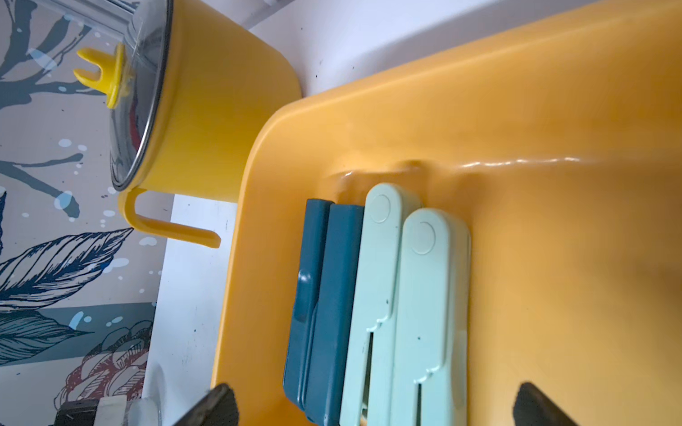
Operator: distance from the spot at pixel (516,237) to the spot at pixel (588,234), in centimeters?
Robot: 3.0 cm
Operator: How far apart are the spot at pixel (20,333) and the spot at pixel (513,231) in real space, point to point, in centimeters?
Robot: 73.1 cm
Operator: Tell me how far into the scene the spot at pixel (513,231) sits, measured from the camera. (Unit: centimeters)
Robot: 14.7 cm
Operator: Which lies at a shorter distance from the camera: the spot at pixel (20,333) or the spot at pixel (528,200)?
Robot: the spot at pixel (528,200)
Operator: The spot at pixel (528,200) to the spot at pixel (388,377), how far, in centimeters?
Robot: 11.5 cm
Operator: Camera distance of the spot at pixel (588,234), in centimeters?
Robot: 12.2 cm
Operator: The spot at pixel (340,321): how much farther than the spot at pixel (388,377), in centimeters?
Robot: 2.7 cm
